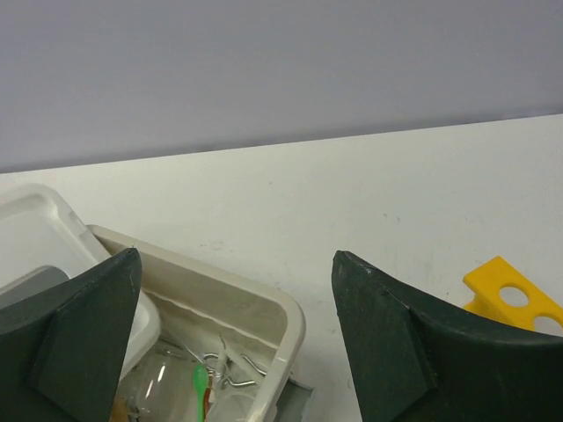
### From this vantage point, how far off is point (405, 163)?
1: 22.8 inches 2: 13.0 inches
1

### Where along the depth axis is point (266, 141), counting from the camera?
1: 26.4 inches 2: 39.9 inches 3: 60.3 inches 4: 17.5 inches
1

### For my depth test, please say which of point (341, 343) and point (557, 64) is the farther object.
1: point (341, 343) 2: point (557, 64)
2

### Depth check: which is nearer the camera, point (419, 271) or point (262, 106)?
1: point (419, 271) 2: point (262, 106)
1

### Depth of point (7, 346) from the viewer?
1: 1.5 inches 2: 0.9 inches 3: 3.8 inches 4: 2.4 inches
4

### Checking: how far is point (262, 106) from point (405, 163)?
1: 17.3 inches 2: 4.9 inches 3: 9.2 inches 4: 2.6 inches
3

### Based on this photo, what's the distance between point (419, 271) and point (341, 343)?
1: 5.0 inches 2: 9.2 inches 3: 2.7 inches
1

### For the log: distance between point (266, 141) and point (557, 64)?
1: 16.4 inches 2: 7.7 inches 3: 3.6 inches 4: 1.7 inches
1

